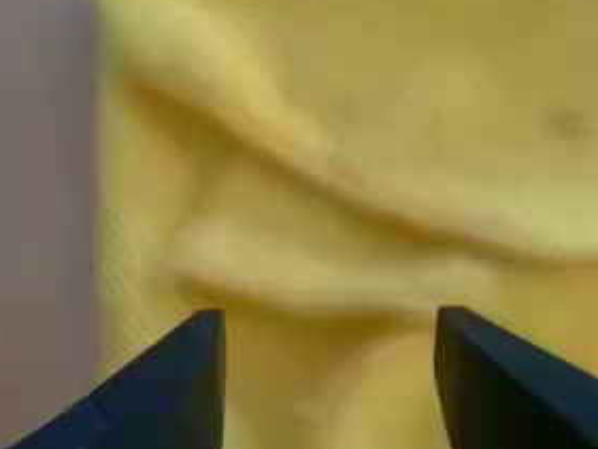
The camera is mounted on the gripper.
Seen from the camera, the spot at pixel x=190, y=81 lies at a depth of 167 mm.
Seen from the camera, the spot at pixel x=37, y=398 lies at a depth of 162 mm.
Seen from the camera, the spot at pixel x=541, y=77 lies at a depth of 160 mm.
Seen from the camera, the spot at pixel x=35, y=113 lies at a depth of 186 mm.
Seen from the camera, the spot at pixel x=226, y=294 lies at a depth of 156 mm.
